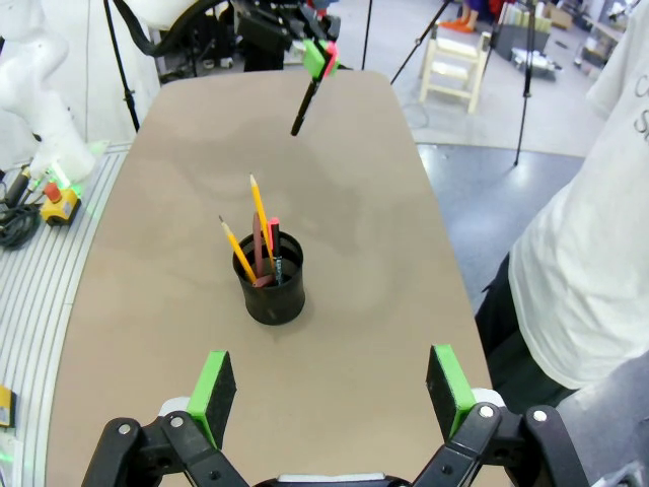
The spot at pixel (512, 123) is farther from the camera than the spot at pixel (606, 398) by 1.26 meters.
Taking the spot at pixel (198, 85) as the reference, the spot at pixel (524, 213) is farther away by 1.09 meters.
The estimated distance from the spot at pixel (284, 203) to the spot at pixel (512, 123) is 2.65 meters.
